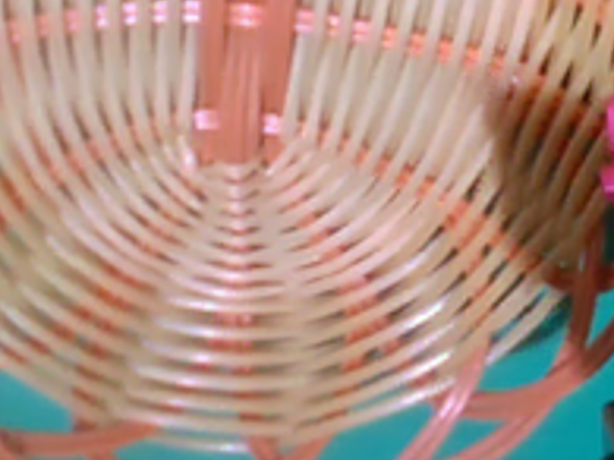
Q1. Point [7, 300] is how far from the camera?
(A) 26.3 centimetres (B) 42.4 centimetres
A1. (A) 26.3 centimetres

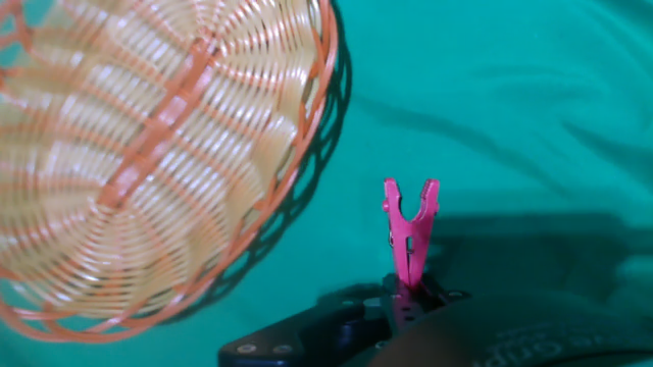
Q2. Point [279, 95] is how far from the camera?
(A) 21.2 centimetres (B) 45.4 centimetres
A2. (A) 21.2 centimetres

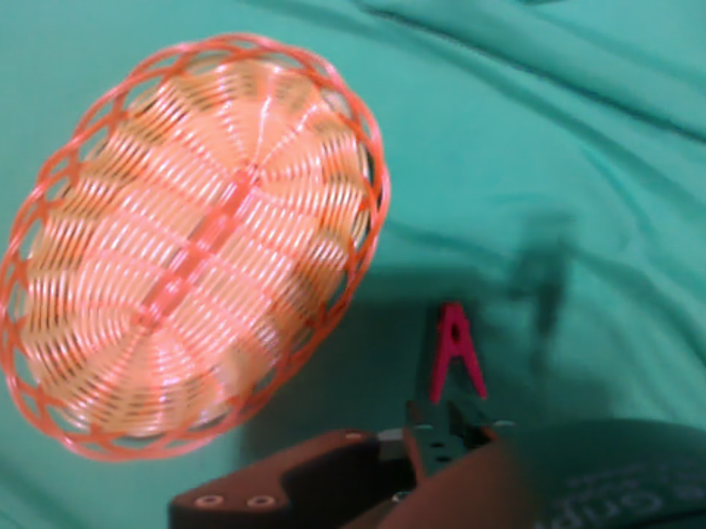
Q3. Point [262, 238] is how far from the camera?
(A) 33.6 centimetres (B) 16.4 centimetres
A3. (A) 33.6 centimetres

